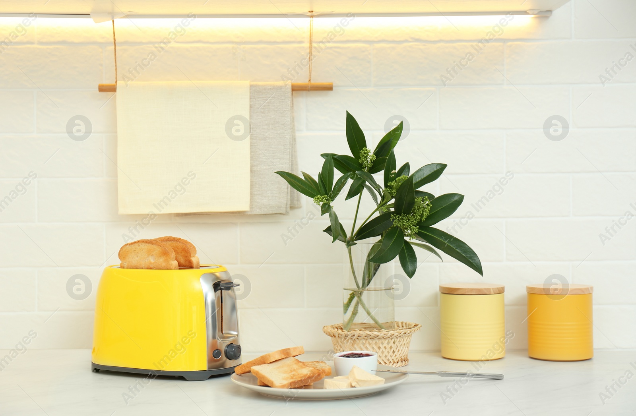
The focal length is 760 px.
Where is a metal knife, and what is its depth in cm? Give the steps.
Pixel: (446, 373)
Opposite edges: (377, 371), (502, 377)
Span in pixels = √((502 − 377)² + (377 − 371)²) = 125 px
True span ≈ 20.8 cm
Distance from the camera = focal length × true span ÷ span in pixels = 760 × 20.8 ÷ 125 = 126.5 cm
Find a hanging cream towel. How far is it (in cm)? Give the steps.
Pixel: (183, 147)
Opposite edges: (117, 162), (248, 132)
Span in pixels = √((248 − 117)² + (162 − 132)²) = 134 px
True span ≈ 26.2 cm
Distance from the camera = focal length × true span ÷ span in pixels = 760 × 26.2 ÷ 134 = 148.6 cm
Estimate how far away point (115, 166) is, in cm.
149.7
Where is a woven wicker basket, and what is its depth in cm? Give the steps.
Pixel: (376, 341)
Opposite edges: (322, 331), (409, 343)
Span in pixels = √((409 − 322)² + (343 − 331)²) = 88 px
True span ≈ 15.1 cm
Distance from the camera = focal length × true span ÷ span in pixels = 760 × 15.1 ÷ 88 = 130.4 cm
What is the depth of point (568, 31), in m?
1.512
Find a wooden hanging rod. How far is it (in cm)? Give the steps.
Pixel: (294, 86)
Opposite edges: (97, 88), (332, 86)
Span in pixels = √((332 − 97)² + (88 − 86)²) = 235 px
True span ≈ 46.2 cm
Distance from the camera = focal length × true span ÷ span in pixels = 760 × 46.2 ÷ 235 = 149.4 cm
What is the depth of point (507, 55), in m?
1.514
